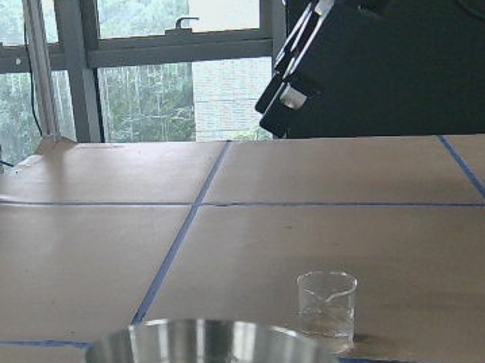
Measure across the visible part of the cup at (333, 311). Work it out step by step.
True span: about 4.9 cm
Endpoints: (298, 311), (354, 312)
Apparent span = sqrt((354 - 298)^2 + (312 - 311)^2) = 56 px
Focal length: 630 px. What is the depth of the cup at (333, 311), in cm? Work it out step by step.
Distance = focal length * true span / apparent span = 630 * 4.9 / 56 = 55.1 cm
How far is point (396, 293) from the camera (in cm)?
63.2
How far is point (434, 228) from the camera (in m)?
0.778
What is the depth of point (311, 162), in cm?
109.6
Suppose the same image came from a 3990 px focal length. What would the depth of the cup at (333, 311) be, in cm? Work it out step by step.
Distance = focal length * true span / apparent span = 3990 * 4.9 / 56 = 349.1 cm
